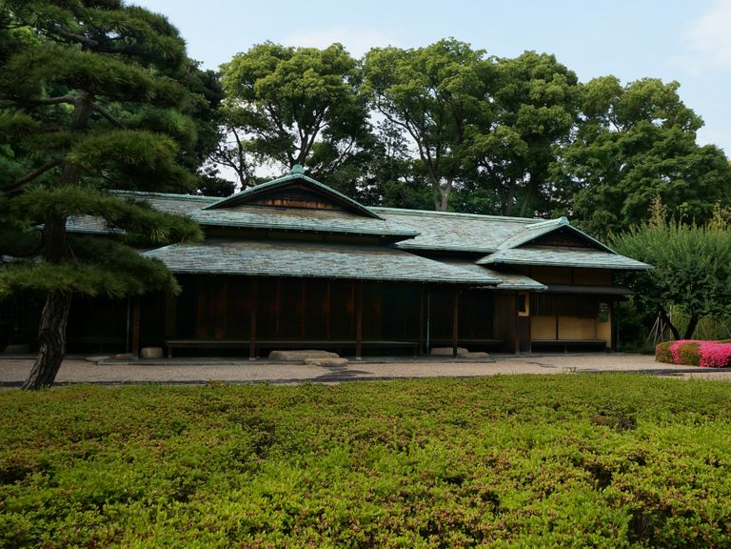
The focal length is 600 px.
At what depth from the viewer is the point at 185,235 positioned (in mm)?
9652

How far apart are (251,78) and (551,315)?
77.8 feet

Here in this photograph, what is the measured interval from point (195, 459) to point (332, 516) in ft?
4.25

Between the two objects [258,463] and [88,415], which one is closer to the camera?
[258,463]

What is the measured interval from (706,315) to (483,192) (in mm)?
23597

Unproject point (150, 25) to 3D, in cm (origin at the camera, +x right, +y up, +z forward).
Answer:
(-325, 379, 936)

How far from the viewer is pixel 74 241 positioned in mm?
9466

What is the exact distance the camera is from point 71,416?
5.26m

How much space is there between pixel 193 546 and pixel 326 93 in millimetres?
34391

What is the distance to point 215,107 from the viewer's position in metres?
36.9

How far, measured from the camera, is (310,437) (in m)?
4.76

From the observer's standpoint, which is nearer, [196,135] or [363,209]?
[196,135]

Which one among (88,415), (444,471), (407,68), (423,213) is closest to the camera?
(444,471)

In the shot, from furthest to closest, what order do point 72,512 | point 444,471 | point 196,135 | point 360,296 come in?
point 360,296 → point 196,135 → point 444,471 → point 72,512

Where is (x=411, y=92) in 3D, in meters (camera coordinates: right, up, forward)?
(2.83, 11.02, 36.59)

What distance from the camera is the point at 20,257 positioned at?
9.44m

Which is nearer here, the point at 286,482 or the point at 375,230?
the point at 286,482

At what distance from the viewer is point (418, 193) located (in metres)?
38.8

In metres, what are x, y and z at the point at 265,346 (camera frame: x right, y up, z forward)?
(-3.00, -2.15, 18.30)

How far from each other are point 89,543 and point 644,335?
25.5m

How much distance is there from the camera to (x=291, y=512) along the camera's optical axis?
336cm

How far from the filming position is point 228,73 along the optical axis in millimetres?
36666

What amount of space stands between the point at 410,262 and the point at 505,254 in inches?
192
